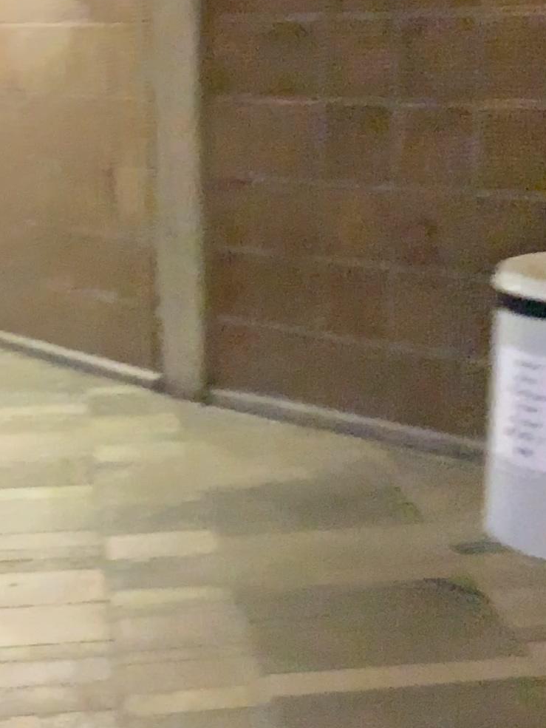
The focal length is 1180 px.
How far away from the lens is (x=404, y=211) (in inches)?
143

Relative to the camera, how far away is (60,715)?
241cm

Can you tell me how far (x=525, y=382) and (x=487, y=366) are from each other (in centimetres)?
50

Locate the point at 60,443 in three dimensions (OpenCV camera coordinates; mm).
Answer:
(-710, 267, 3917)

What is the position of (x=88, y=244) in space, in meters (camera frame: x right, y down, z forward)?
(-0.69, -0.44, 4.34)

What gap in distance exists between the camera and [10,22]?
4.35 metres

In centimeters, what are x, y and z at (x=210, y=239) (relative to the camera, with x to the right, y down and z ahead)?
(-21, -43, 401)

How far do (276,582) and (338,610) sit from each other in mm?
202

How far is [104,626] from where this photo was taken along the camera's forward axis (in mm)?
2774

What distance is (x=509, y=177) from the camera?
343cm

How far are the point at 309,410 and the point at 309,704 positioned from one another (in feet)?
5.30

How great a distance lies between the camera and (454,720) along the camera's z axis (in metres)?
2.43

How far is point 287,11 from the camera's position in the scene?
3.67 m

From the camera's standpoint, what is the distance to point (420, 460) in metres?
3.78

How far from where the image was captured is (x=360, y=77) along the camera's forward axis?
359 cm
